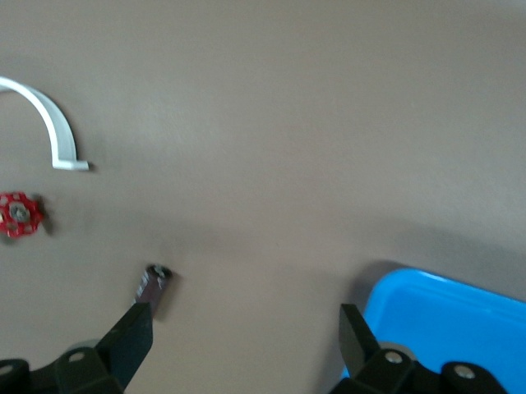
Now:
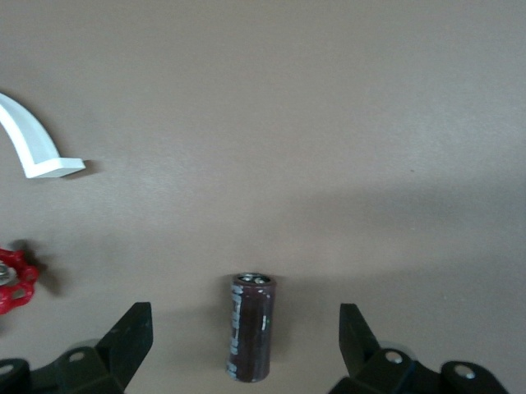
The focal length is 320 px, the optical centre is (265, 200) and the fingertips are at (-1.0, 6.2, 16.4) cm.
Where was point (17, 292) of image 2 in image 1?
[27, 227]
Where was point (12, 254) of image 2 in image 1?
[31, 203]
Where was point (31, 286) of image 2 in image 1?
[36, 225]
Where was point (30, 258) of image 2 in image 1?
[41, 208]
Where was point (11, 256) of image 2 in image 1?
[30, 203]
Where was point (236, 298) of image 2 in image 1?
[144, 278]
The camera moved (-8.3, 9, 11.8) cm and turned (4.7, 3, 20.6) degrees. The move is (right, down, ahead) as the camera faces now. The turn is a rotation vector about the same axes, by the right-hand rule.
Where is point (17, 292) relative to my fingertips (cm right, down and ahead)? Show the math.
Match in image 1: (27, 227)
Lens distortion: small
With the camera's turn undone = (27, 227) rotated by (-4.7, -3, -20.6) degrees = (26, 346)
Shift in y = 346 - 292 = 54 px
Pixels from centre = 346 - 200 = 146 px
Depth = (focal length · move down - pixels from centre · move ahead) / shift = (320 · 9 - 146 · 11.8) / 54 = (2880 - 1722.8) / 54 = 1157.2 / 54 = 21.4 cm
Right of the camera ≈ -16.8 cm
Down from the camera ≈ 6.3 cm
Offset = (right, down, depth) - fingertips = (-16.8, 6.3, 21.4) - (-1.0, 6.2, 16.4) = (-15.8, 0.1, 5.0) cm
Would closing now pinch that exact spot? no
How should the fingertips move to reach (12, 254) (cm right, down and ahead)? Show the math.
Match in image 1: (31, 203)
Lens distortion: small
With the camera's turn undone = (31, 203) rotated by (-4.7, -3, -20.6) degrees = (23, 320)
Shift in y = 320 - 254 = 66 px
Pixels from centre = 320 - 200 = 120 px
Depth = (focal length · move down - pixels from centre · move ahead) / shift = (320 · 9 - 120 · 11.8) / 66 = (2880 - 1416) / 66 = 1464 / 66 = 22.2 cm
Right of the camera ≈ -17.8 cm
Down from the camera ≈ 3.8 cm
Offset = (right, down, depth) - fingertips = (-17.8, 3.8, 22.2) - (-1.0, 6.2, 16.4) = (-16.8, -2.4, 5.8) cm
Would closing now pinch that exact spot? no
